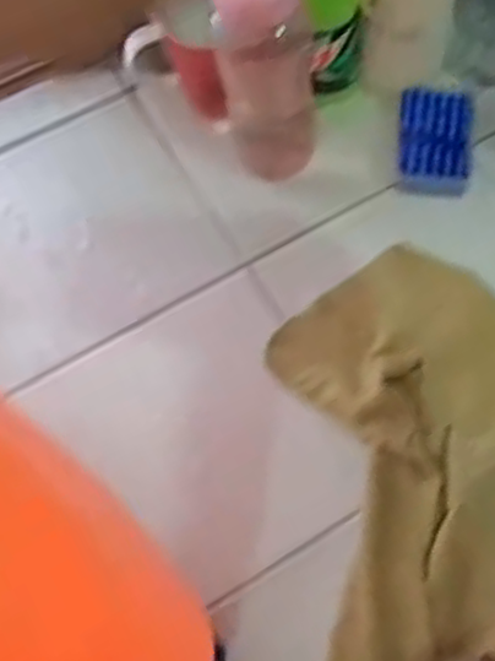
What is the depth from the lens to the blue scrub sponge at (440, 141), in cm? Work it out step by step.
Edge pixels: (435, 88), (435, 195)
Real size across the line of sight ≈ 8.6 cm
Apparent size = 195 − 88 = 107 px
Focal length ≈ 830 px
Distance = focal length × real size ÷ apparent size = 830 × 8.6 ÷ 107 = 66.7 cm
